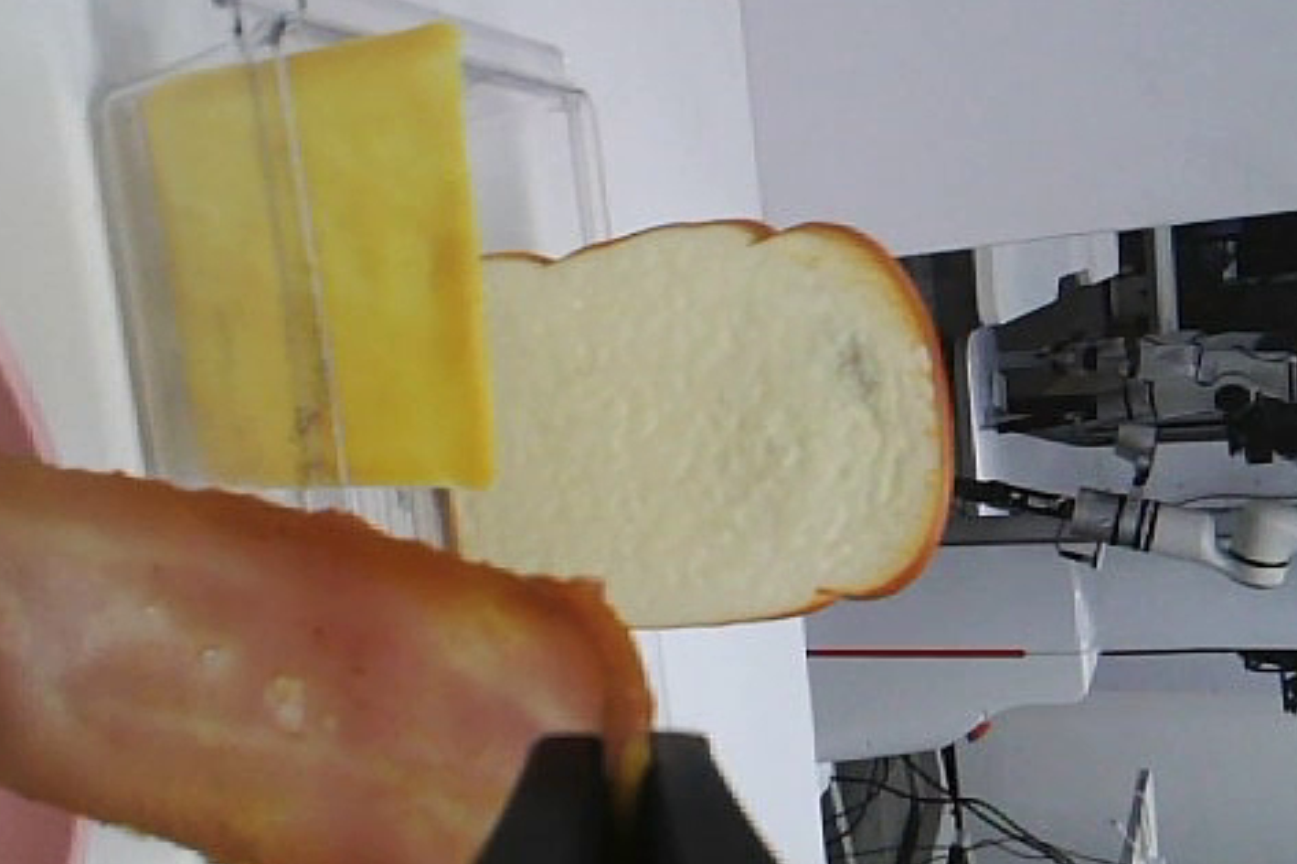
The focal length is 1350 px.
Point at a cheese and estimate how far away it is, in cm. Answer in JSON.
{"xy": [313, 185], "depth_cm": 24.6}
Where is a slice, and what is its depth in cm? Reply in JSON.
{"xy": [719, 396], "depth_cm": 33.5}
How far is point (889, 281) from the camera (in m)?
0.323
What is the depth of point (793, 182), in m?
0.636
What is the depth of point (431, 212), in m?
0.235
